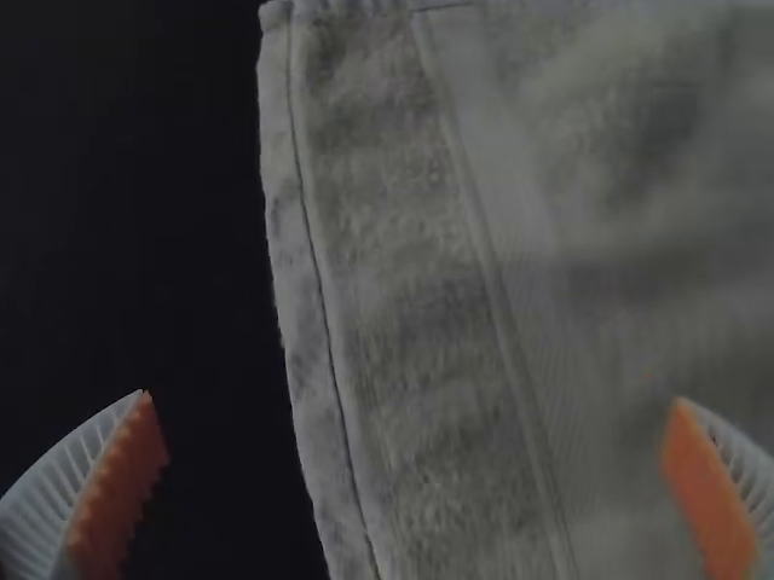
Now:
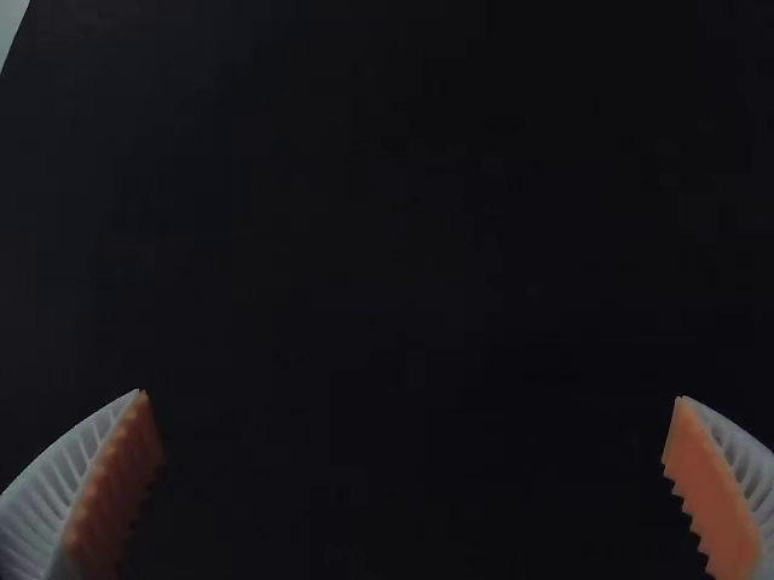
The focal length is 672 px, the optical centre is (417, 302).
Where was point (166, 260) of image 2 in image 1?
out of view
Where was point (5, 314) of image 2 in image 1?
out of view
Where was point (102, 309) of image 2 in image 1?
out of view
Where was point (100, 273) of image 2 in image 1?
out of view
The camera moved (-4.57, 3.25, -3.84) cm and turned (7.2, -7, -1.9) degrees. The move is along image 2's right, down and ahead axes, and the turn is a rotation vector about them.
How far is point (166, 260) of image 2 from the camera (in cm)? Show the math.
In image 1: out of view, so can't triangulate
Depth by eye ~ 24.8 cm
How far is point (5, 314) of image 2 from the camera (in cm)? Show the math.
In image 1: out of view, so can't triangulate
Depth by eye ~ 23.8 cm
